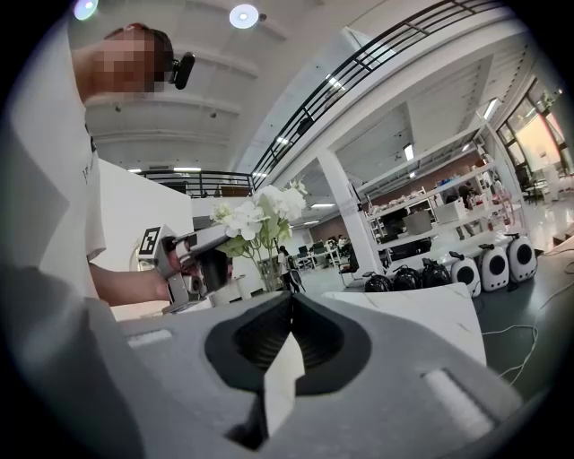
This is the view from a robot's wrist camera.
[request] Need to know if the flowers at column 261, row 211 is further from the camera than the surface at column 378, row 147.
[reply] no
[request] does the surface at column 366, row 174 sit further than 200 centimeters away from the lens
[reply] yes
